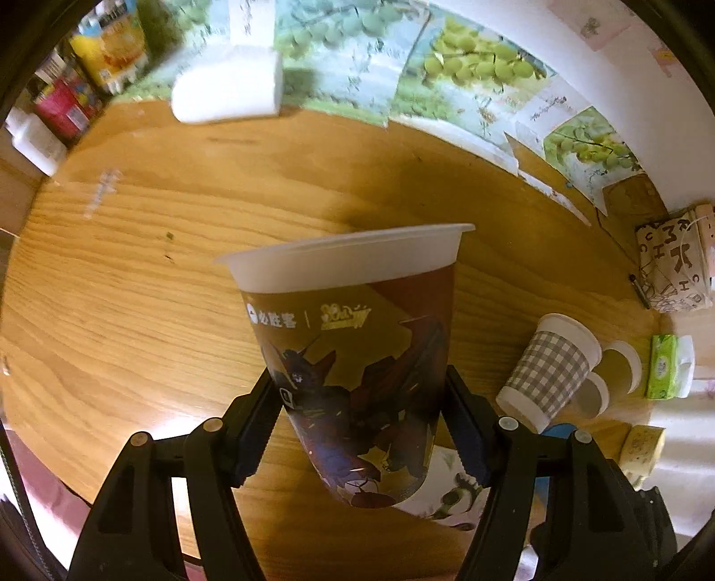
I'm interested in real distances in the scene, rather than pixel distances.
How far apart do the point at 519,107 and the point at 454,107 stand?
0.309 ft

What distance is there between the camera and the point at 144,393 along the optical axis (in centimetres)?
15.3

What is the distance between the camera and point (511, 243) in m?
0.231

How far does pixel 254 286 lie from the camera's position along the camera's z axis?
0.067 m

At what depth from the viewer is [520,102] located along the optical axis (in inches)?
8.77

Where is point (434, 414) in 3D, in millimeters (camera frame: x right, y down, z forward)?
(27, 42, 90)

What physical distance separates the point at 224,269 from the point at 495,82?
33.9 cm

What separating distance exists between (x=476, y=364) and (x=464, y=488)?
0.103m

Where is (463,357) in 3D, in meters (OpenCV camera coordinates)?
(0.084, 0.047, 0.206)

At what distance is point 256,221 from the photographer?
18.6cm

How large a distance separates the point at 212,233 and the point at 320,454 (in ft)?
0.546

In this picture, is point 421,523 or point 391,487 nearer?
point 391,487

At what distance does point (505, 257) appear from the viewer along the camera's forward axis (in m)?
0.227

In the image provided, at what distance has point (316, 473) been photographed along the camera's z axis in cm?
17.3

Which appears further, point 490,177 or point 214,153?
point 490,177

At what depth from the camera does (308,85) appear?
0.207 meters

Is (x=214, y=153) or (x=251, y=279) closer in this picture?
(x=251, y=279)

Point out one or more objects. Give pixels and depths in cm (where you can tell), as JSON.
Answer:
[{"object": "green tissue pack", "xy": [663, 371]}, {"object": "wooden table", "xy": [133, 291], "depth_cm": 16.0}, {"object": "brown printed cup", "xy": [352, 352], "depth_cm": 6.7}]
